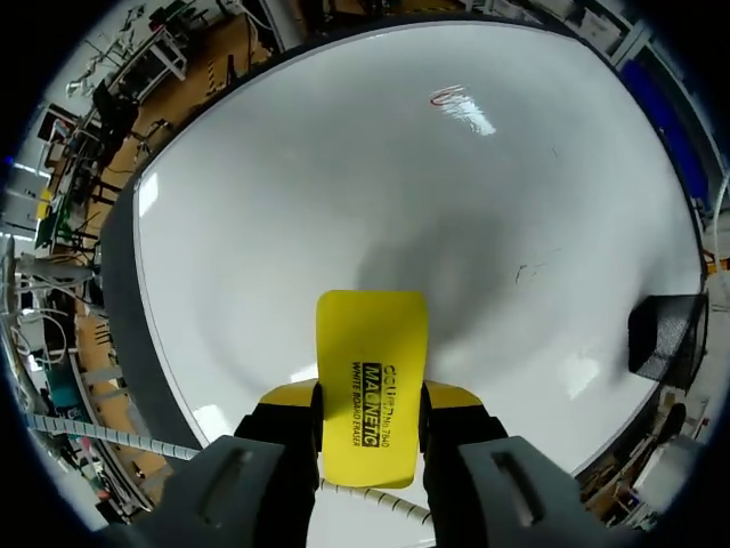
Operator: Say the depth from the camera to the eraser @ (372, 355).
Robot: Roughly 0.092m.
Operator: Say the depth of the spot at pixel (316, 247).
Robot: Roughly 0.165m.
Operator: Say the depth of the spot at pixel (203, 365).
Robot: Roughly 0.170m.
